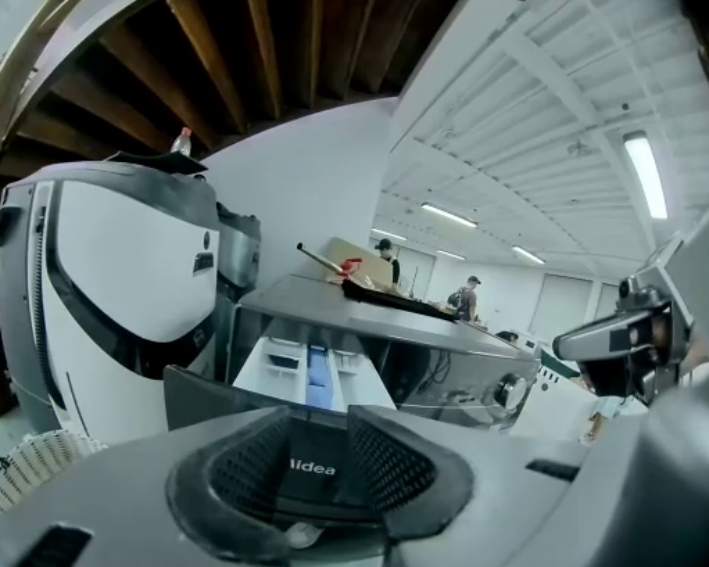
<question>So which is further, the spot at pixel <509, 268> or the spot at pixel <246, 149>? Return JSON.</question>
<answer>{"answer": "spot at pixel <509, 268>"}</answer>
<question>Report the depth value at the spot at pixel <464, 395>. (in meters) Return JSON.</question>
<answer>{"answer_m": 0.300}</answer>
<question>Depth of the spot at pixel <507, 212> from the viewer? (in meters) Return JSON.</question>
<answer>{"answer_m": 3.188}</answer>
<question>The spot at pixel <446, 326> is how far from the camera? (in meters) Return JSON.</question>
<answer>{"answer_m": 0.464}</answer>
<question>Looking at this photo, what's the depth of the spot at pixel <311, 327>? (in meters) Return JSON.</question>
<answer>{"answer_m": 0.250}</answer>
